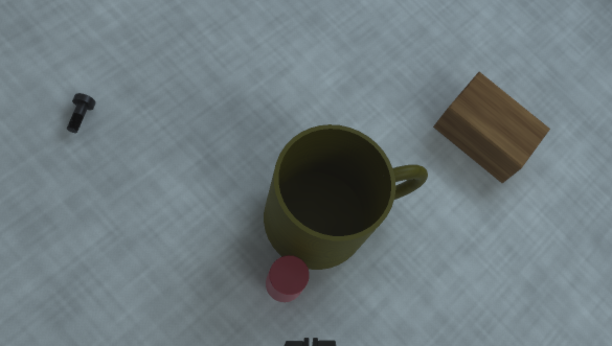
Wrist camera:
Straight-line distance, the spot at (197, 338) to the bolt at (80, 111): 184 mm.
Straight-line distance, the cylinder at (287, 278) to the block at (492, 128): 202 mm.
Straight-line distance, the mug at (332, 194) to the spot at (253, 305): 102 mm.
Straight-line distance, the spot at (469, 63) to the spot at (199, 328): 321 mm.
